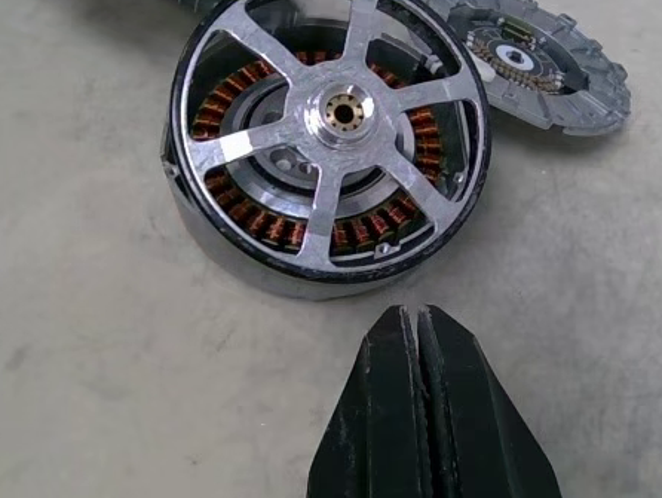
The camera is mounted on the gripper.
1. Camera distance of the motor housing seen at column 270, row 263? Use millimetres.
~155 mm
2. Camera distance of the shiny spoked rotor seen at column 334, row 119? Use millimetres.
~171 mm
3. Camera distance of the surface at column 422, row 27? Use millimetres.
~185 mm
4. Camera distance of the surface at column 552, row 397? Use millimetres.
~165 mm
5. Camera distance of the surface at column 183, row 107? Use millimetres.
~163 mm
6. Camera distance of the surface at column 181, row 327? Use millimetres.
~168 mm
